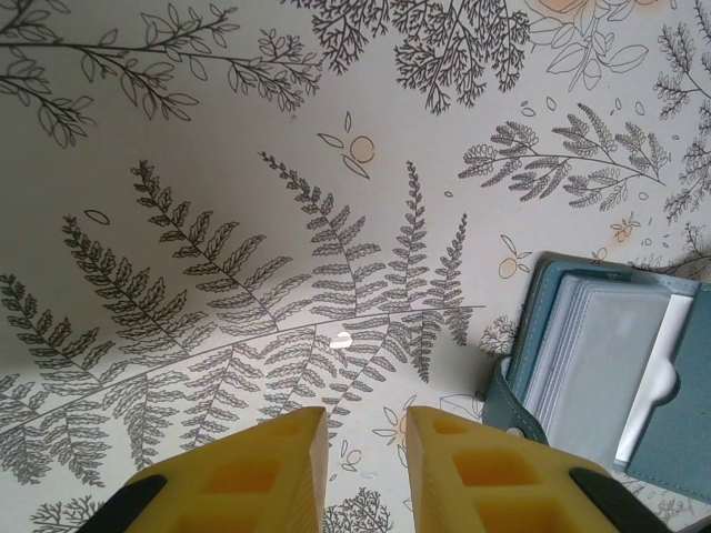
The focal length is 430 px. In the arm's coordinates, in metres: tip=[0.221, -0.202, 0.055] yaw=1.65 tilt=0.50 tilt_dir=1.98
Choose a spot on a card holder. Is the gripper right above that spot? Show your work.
Card holder: pixel (668, 455)
Going straight down, the gripper lands at: (301, 345)
Error right in the image ~ 0.175 m
Error up in the image ~ -0.093 m
Image right, in the arm's axes = (cos(yaw), sin(yaw)) = (cos(1.65), sin(1.65)) = (-0.079, 0.997)
Image up, in the arm's axes = (-sin(yaw), cos(yaw)) = (-0.997, -0.079)
Move = error right * image right + error up * image up = 0.175 * (-0.079, 0.997) + (-0.093) * (-0.997, -0.079) = (0.079, 0.182) m
Target = tip + move = (0.221, -0.202) + (0.079, 0.182) = (0.300, -0.020) m
Distance to move = sqrt(0.079**2 + 0.182**2) = 0.198 m
Lined up (within 0.02 m)? 0.198 >= 0.02, so no
